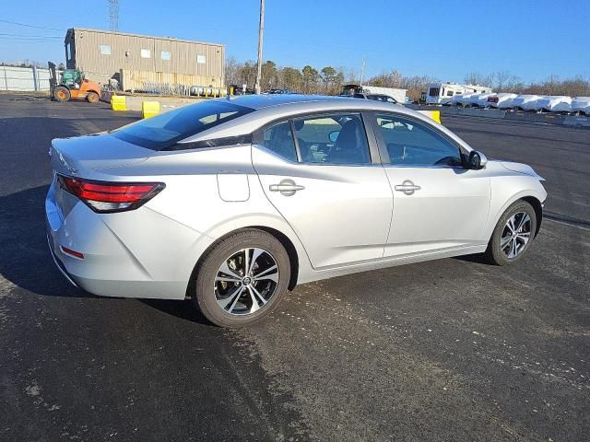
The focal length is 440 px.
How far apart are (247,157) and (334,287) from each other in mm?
1563

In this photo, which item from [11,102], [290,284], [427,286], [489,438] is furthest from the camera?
[11,102]

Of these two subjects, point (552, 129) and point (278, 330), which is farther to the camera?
point (552, 129)

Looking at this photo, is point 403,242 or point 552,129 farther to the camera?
point 552,129

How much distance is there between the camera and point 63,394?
95.9 inches

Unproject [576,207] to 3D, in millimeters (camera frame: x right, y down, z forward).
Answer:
(4962, -236, 7797)

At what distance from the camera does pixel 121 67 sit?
51.9m

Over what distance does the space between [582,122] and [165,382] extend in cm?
4933

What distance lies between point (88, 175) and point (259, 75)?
67.1 ft

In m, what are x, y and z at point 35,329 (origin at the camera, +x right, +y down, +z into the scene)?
(-1.79, 0.75, 3.05)

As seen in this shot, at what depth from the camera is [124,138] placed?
3.41m

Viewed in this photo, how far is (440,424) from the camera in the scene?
2.39 m

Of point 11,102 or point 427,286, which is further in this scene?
point 11,102

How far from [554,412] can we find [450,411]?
2.01 ft

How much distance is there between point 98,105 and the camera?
104 feet

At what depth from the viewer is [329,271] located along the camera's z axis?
3.53 m

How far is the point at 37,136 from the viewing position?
41.4ft

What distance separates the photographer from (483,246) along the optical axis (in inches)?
177

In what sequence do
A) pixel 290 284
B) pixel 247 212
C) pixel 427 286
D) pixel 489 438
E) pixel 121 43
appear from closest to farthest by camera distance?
1. pixel 489 438
2. pixel 247 212
3. pixel 290 284
4. pixel 427 286
5. pixel 121 43

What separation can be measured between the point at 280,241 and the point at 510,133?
85.8 ft

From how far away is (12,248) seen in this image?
4.36m

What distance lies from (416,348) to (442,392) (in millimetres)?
477

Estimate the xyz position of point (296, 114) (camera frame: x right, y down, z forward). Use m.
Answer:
(0.01, -0.81, 3.38)
